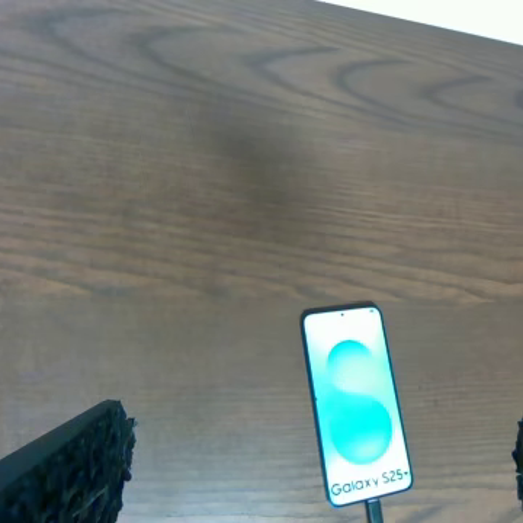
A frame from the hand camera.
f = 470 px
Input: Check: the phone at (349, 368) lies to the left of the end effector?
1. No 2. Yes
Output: 1.
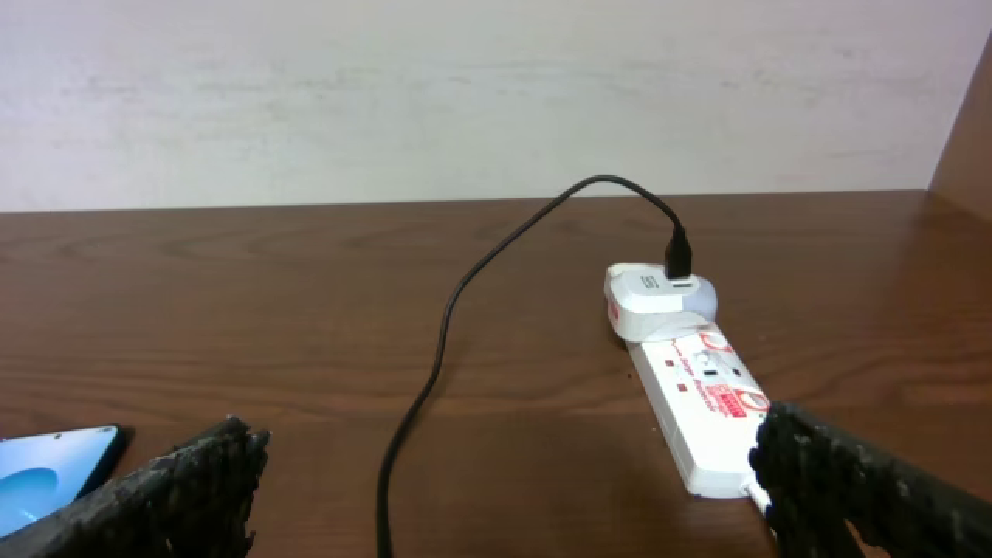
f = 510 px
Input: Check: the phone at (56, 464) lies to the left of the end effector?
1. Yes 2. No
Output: 1.
